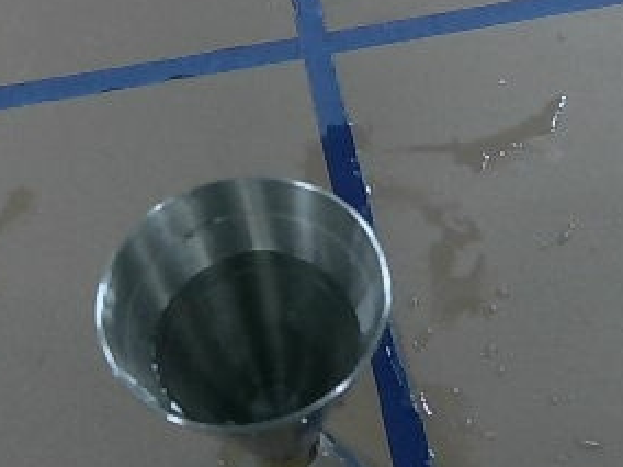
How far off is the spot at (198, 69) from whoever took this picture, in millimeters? The camera is 353 mm from the spot at (198, 69).
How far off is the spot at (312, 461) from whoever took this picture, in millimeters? The camera is 225 mm from the spot at (312, 461).
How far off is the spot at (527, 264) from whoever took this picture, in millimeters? The camera is 301 mm from the spot at (527, 264).
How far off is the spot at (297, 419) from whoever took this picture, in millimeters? The camera is 160 mm from the spot at (297, 419).
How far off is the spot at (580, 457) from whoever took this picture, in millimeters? The camera is 268 mm from the spot at (580, 457).
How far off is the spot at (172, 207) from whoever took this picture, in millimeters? The camera is 183 mm from the spot at (172, 207).
